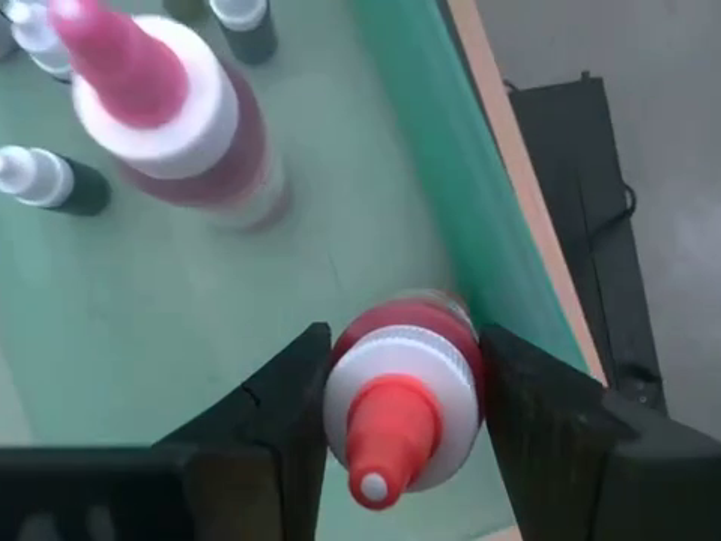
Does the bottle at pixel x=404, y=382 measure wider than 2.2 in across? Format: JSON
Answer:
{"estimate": false}
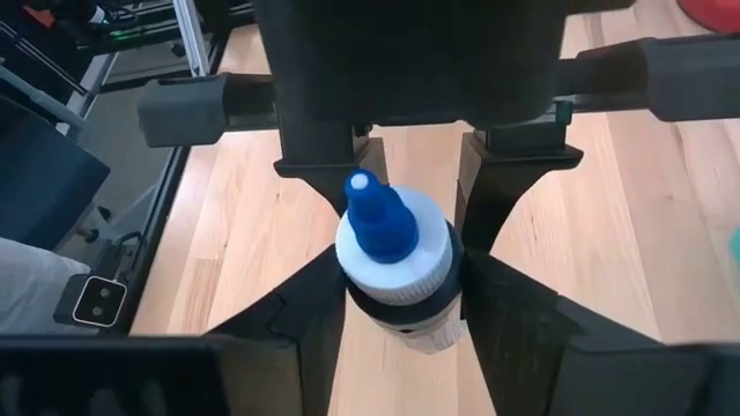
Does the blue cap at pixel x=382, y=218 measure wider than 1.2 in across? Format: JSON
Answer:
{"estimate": false}
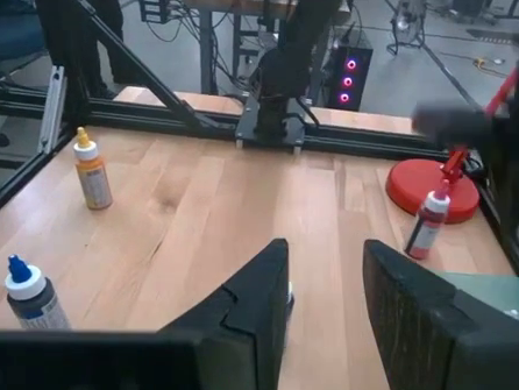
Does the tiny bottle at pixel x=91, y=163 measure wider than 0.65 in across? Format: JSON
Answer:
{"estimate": true}
